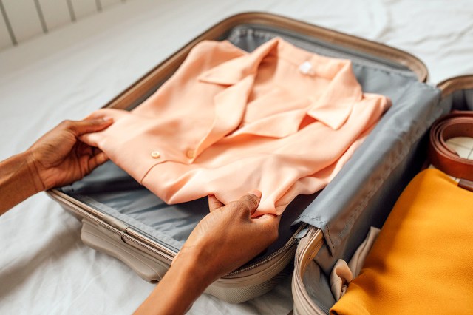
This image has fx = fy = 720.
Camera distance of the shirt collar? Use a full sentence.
The distance from the camera to the shirt collar is 104.4 centimeters.
